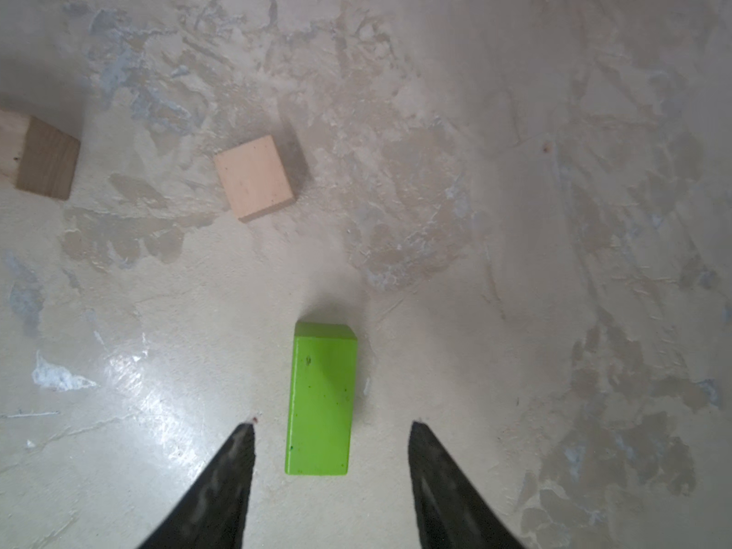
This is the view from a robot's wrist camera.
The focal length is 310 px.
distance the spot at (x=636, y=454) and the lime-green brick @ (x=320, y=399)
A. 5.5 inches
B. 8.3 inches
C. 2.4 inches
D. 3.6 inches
B.

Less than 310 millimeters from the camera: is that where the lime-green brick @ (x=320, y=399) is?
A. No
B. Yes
B.

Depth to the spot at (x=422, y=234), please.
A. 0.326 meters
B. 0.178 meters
B.

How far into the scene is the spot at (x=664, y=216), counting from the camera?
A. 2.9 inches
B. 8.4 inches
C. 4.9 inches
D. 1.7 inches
B.

